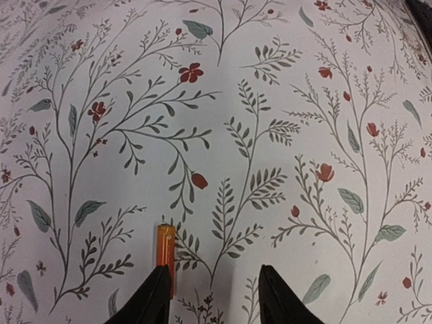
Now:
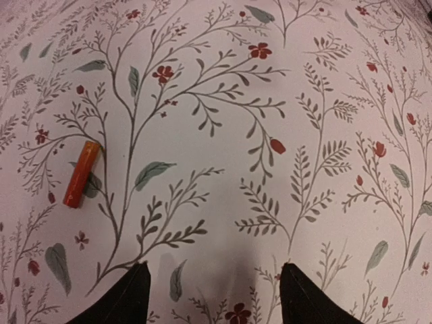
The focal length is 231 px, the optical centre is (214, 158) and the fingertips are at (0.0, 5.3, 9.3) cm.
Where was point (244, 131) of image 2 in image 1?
[165, 166]
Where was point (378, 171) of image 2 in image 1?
[321, 199]
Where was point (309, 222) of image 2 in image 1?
[232, 258]
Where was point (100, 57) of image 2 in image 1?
[47, 95]
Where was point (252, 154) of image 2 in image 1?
[172, 191]
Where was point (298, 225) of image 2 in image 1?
[220, 261]
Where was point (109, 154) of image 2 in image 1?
[55, 193]
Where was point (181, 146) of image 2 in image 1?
[110, 185]
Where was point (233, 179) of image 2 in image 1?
[154, 217]
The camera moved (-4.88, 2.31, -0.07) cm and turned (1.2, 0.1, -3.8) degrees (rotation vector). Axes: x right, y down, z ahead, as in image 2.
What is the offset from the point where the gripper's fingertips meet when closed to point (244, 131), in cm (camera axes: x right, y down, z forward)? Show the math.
Match in image 1: (165, 166)
Lens distortion: small
Without the rotation = (165, 166) rotated by (-1.2, -0.1, 3.8) degrees = (164, 168)
Shift in x = 164 - 244 = -80 px
Pixels from centre = 164 - 214 = -50 px
Depth = (focal length × move right - pixels from centre × move ahead) / shift = (231 × (-4.88) - (-50) × (-0.07)) / (-80) = (-1127.28 - 3.5) / (-80) = -1130.78 / (-80) = 14.1 cm
Right of the camera = (x - centre x) × depth / focal length = (244 - 214) × 14.1 / 231 = 1.8 cm
Down from the camera = (y - centre y) × depth / focal length = (131 - 158) × 14.1 / 231 = -1.6 cm
From the fingertips = (right, down, depth) - fingertips = (1.8, -1.6, 14.1) - (0.0, 5.3, 9.3) = (1.8, -6.9, 4.8) cm
Would the fingertips close on that exact spot? no
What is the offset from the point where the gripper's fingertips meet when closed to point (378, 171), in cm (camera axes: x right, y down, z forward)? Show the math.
Match in image 1: (321, 199)
Lens distortion: too large to triangulate
Depth by eye ≈ 13.1 cm
Right of the camera ≈ 11.3 cm
Down from the camera ≈ 0.9 cm
From the fingertips = (right, down, depth) - fingertips = (11.3, 0.9, 13.1) - (0.0, 5.3, 9.3) = (11.3, -4.4, 3.8) cm
Would the fingertips close on that exact spot? no
